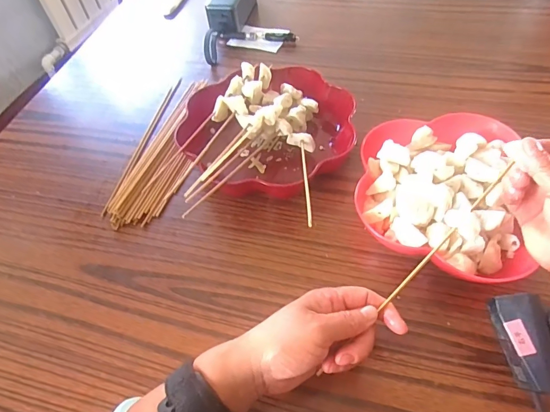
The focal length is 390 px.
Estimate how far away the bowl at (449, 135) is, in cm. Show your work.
Edge pixels: (365, 135), (537, 269)
Real span across the line of sight ≈ 22.4 cm
Span in pixels = √((537 - 365)² + (269 - 135)²) = 218 px
Distance from the camera = focal length × real span / span in pixels = 390 × 22.4 / 218 = 40.1 cm
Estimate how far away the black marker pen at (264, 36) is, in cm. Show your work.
Edge pixels: (228, 37), (297, 37)
Real span across the line of sight ≈ 11.1 cm
Span in pixels = 297 - 228 = 69 px
Distance from the camera = focal length × real span / span in pixels = 390 × 11.1 / 69 = 62.7 cm
